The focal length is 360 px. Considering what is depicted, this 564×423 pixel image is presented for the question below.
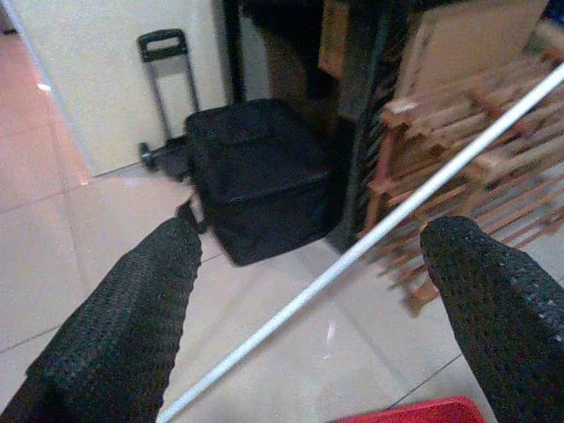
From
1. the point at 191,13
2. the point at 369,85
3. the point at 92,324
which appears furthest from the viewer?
the point at 191,13

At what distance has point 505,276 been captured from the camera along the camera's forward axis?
68 mm

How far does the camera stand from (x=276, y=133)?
104.4 cm

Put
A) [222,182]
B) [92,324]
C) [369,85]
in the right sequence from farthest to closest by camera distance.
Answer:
[222,182]
[369,85]
[92,324]

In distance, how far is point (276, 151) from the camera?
0.981m

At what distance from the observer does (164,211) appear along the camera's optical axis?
1.163 meters

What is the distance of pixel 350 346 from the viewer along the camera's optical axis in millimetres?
839

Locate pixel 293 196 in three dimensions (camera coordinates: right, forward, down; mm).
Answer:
(24, 893, -31)

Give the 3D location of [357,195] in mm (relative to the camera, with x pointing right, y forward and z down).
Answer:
(174, 863, -34)

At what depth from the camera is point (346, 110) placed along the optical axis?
0.757 meters

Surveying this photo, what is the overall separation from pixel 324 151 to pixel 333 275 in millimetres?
440

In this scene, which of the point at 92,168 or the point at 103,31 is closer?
the point at 103,31

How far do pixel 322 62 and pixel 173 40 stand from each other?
20.10 inches

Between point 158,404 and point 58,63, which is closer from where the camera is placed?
point 158,404

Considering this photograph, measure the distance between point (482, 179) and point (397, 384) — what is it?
484 mm

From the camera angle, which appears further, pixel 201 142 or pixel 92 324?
pixel 201 142

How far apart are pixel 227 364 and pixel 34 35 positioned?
98.0cm

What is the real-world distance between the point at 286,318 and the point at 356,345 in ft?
1.013

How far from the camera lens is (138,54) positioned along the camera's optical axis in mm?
1107

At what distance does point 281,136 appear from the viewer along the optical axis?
40.64 inches

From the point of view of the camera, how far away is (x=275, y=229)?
94.5 centimetres

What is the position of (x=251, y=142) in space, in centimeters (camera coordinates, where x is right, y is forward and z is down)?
(-9.2, 102.7, -19.0)

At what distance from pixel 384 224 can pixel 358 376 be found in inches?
15.85
